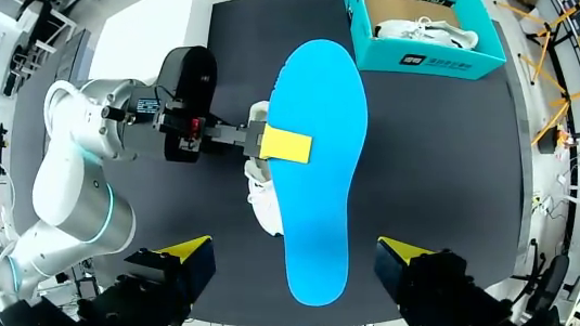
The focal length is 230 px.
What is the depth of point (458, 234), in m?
0.491
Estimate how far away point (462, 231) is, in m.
0.490
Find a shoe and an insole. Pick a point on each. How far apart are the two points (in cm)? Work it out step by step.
Shoe: at (260, 200), depth ≈ 45.0 cm
Insole: at (318, 173), depth ≈ 18.8 cm
Gap in the image plane ≈ 11.5 cm
Depth gap = 45.0 - 18.8 = 26.2 cm
Distance = √(gap in the image plane² + depth gap²) = √(11.5² + 26.2²) = 28.6 cm
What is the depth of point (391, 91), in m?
0.525
